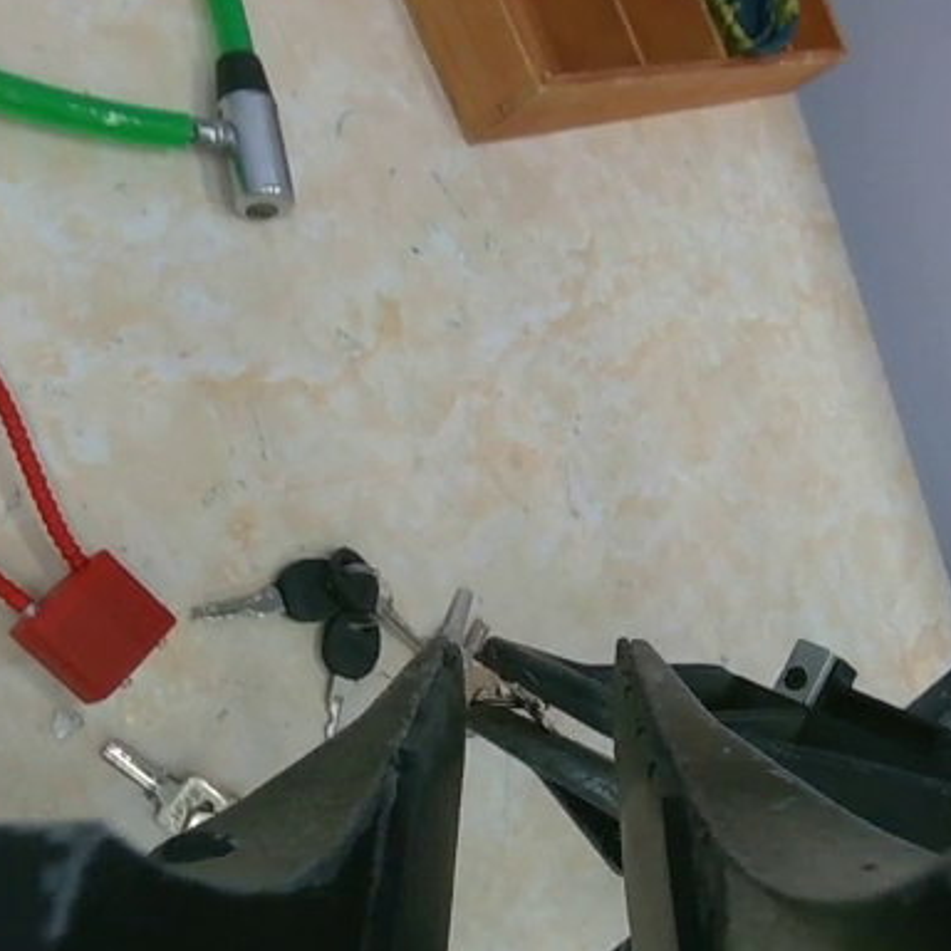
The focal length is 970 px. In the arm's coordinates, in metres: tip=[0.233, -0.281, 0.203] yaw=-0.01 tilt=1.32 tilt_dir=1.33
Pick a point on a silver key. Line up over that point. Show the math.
Silver key: at (184, 801)
Spot straight below the gripper: (120, 774)
Offset right in the picture ≈ 0.019 m
Offset up in the picture ≈ -0.007 m
Picture right, in the arm's axes = (cos(yaw), sin(yaw)) = (cos(-0.01), sin(-0.01)) = (1.000, -0.010)
Picture up, in the arm's axes = (-sin(yaw), cos(yaw)) = (0.010, 1.000)
Move = offset right * picture right + offset up * picture up = 0.019 * (1.000, -0.010) + (-0.007) * (0.010, 1.000) = (0.019, -0.007) m
Target = tip + move = (0.233, -0.281) + (0.019, -0.007) = (0.252, -0.288) m
Distance to move = sqrt(0.019^2 + (-0.007)^2) = 0.02025 m
Lined up before the move (within 0.02 m)? 0.02025 >= 0.02, so no
